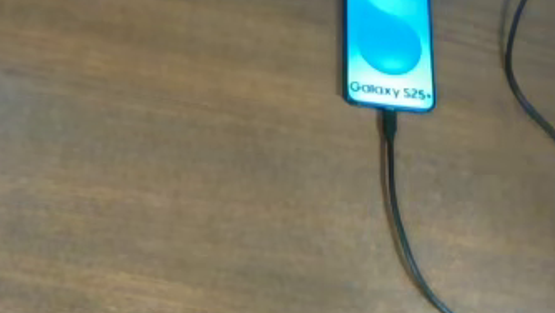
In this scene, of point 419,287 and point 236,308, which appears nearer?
point 236,308

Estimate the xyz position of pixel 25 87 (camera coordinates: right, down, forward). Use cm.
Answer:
(-18.2, -5.0, 37.3)

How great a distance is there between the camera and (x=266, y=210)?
0.396 meters

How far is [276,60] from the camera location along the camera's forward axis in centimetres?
43.6

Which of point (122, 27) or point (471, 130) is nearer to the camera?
point (122, 27)

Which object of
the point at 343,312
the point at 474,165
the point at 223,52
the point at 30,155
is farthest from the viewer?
the point at 474,165

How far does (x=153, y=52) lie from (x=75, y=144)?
0.094 meters

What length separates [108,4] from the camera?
41.1cm

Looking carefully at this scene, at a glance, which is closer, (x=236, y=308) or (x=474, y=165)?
(x=236, y=308)

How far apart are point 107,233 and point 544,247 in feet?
1.113

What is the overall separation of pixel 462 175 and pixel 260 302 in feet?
0.641

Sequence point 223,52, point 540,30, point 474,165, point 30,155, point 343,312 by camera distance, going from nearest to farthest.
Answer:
point 30,155 < point 343,312 < point 223,52 < point 474,165 < point 540,30

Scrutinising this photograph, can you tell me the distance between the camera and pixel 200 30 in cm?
42.6

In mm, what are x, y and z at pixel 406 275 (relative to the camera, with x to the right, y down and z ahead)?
(94, 88, 410)

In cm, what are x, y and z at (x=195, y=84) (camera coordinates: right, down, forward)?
(-6.4, -5.5, 41.0)

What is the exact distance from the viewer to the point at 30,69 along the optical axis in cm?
37.8

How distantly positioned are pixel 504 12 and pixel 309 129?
0.224 metres

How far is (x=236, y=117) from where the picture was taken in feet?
1.351

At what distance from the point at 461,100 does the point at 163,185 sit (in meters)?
0.258

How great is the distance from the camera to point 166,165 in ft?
1.263

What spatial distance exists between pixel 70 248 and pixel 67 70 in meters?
0.132

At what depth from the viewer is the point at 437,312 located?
40.9 cm

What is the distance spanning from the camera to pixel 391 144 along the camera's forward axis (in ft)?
1.443
